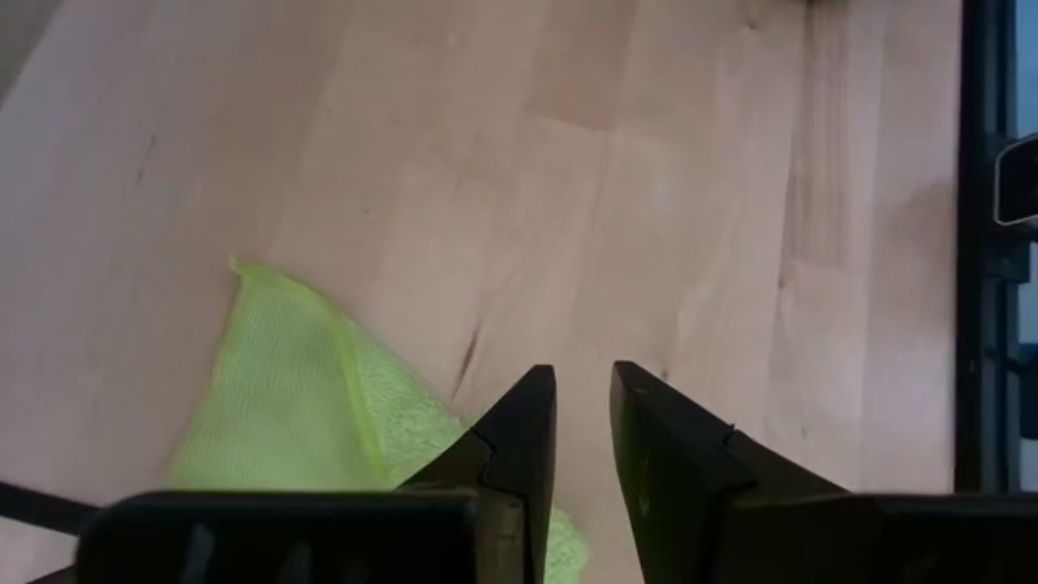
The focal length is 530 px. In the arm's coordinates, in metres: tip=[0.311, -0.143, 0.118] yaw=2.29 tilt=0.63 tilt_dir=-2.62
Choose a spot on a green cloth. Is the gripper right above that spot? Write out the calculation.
Green cloth: at (321, 419)
Going straight down, the gripper lands at: (509, 417)
Gap right in the image ≈ -0.078 m
Gap up in the image ≈ -0.001 m
Image right, in the arm's axes = (cos(yaw), sin(yaw)) = (cos(2.29), sin(2.29)) = (-0.659, 0.752)
Image up, in the arm's axes = (-sin(yaw), cos(yaw)) = (-0.752, -0.659)
Move = gap right * image right + gap up * image up = -0.078 * (-0.659, 0.752) + (-0.001) * (-0.752, -0.659) = (0.052, -0.058) m
Goal = tip + move = (0.311, -0.143) + (0.052, -0.058) = (0.363, -0.201) m
Length of the move = sqrt(0.052^2 + (-0.058)^2) = 0.078 m
Lined up (within 0.02 m)? 0.078 >= 0.02, so no
